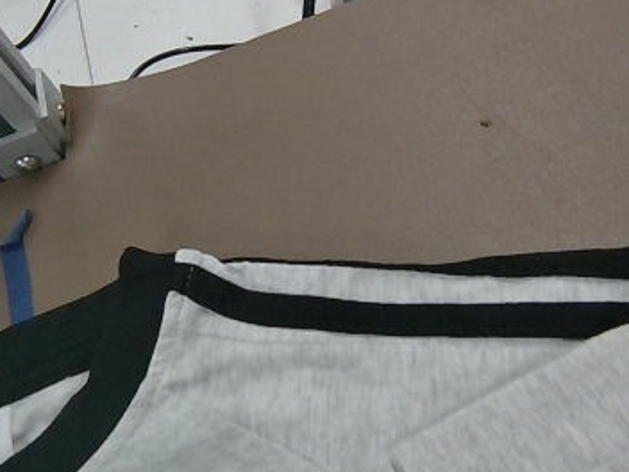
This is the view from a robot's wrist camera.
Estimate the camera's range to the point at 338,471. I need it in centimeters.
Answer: ~25.4 centimeters
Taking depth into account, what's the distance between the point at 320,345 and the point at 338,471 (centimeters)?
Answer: ~4.0 centimeters
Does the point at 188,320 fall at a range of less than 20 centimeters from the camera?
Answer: no
